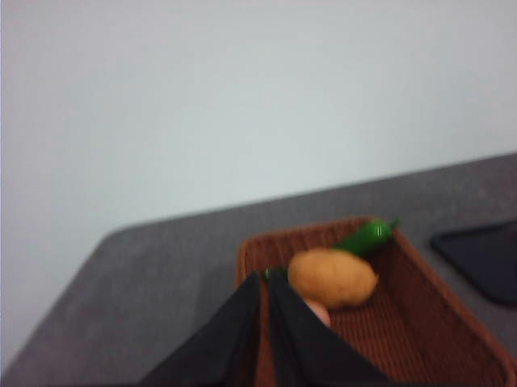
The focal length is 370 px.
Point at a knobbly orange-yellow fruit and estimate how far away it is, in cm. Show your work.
Pixel: (333, 277)
Endpoints: (290, 260), (370, 293)
Span in the image = sqrt((370 - 290)^2 + (293 - 260)^2) = 87 px
True span ≈ 9.1 cm
Distance = focal length * true span / span in the image = 370 * 9.1 / 87 = 38.7 cm
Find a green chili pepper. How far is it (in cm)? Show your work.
Pixel: (372, 234)
Endpoints: (361, 227), (376, 248)
Span in the image = sqrt((376 - 361)^2 + (248 - 227)^2) = 26 px
True span ≈ 2.9 cm
Distance = focal length * true span / span in the image = 370 * 2.9 / 26 = 41.3 cm
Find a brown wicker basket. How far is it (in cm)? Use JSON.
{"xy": [414, 330], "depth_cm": 35.2}
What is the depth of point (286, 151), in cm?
75.4
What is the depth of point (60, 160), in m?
0.701
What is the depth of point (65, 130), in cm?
68.5
